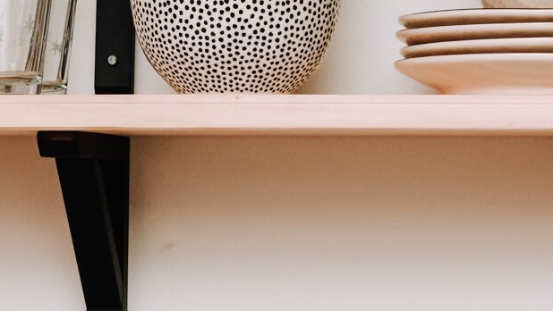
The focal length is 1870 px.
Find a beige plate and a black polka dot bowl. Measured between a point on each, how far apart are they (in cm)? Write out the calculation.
Beige plate: pixel (544, 73), depth: about 120.7 cm
Black polka dot bowl: pixel (234, 39), depth: about 123.1 cm
Difference across the image: about 20.2 cm
Depth difference = 123.1 - 120.7 = 2.4 cm
Straight-line distance = sqrt(difference across the image^2 + depth difference^2) = sqrt(20.2^2 + 2.4^2) = 20.3 cm
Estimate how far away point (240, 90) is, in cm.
124.0
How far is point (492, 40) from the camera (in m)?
1.208
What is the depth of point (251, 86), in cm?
124.0
